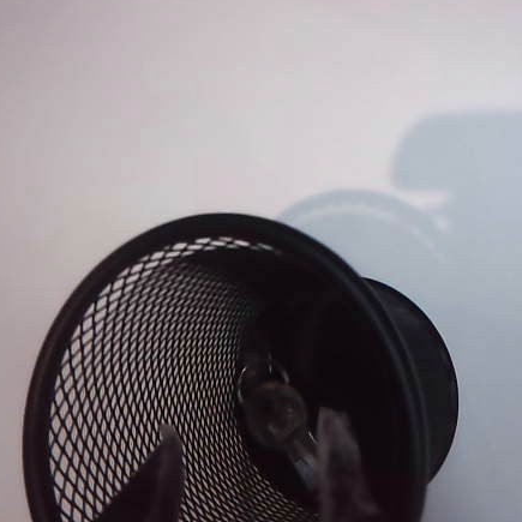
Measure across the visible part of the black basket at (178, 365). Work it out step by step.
Actual span ≈ 12.9 cm
Opposite edges: (35, 367), (453, 367)
Apparent span = 453 − 35 = 418 px
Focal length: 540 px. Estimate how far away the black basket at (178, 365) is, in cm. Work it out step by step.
Depth = focal length × actual span / apparent span = 540 × 12.9 / 418 = 16.7 cm
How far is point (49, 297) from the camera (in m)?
0.261
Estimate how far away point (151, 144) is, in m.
0.257
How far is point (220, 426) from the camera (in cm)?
18.9
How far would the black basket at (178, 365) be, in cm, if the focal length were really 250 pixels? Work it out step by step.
Depth = focal length × actual span / apparent span = 250 × 12.9 / 418 = 7.7 cm
